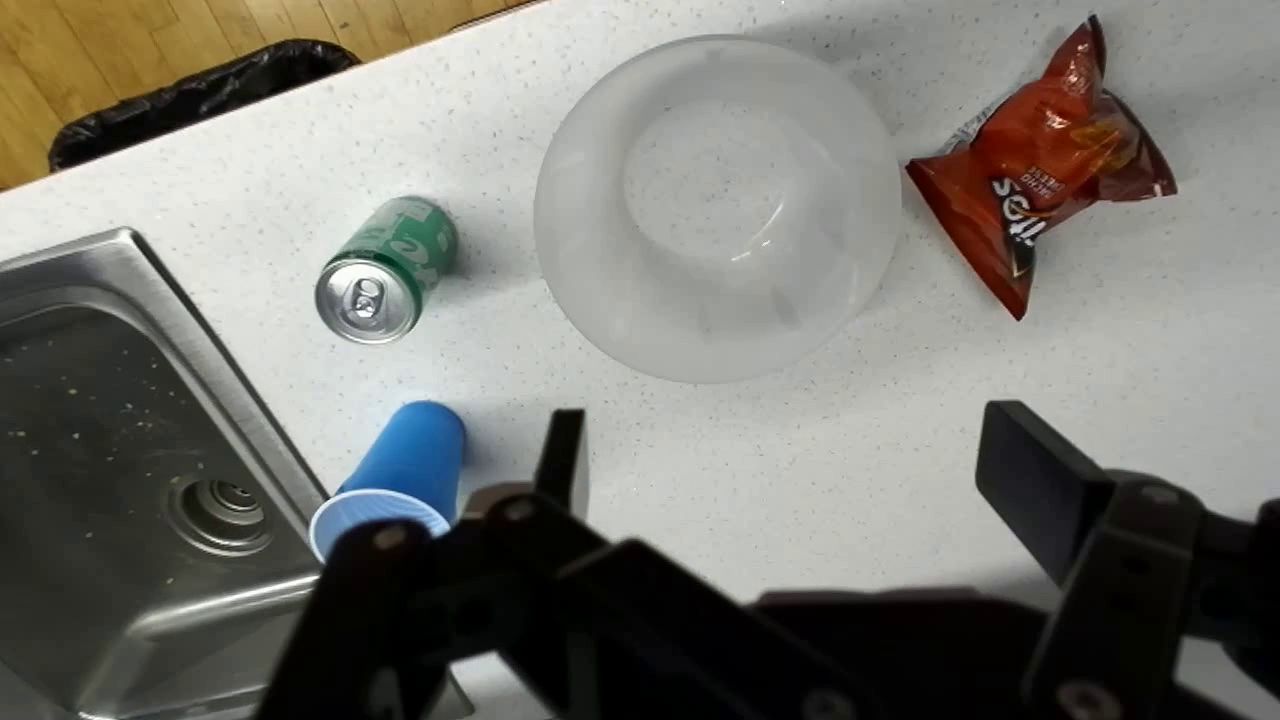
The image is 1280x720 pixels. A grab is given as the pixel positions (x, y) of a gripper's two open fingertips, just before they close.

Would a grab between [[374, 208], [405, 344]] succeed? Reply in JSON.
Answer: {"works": true}

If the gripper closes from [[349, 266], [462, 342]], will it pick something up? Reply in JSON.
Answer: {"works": false, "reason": "finger_hits_object"}

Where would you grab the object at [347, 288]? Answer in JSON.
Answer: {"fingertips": [[321, 240], [439, 317]]}

